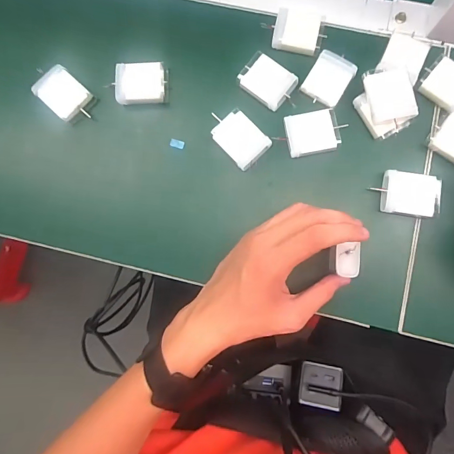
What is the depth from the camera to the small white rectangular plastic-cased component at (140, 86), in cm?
38.1
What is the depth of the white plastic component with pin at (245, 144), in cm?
36.4
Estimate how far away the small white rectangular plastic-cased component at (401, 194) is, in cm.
34.8
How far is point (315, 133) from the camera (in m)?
0.352
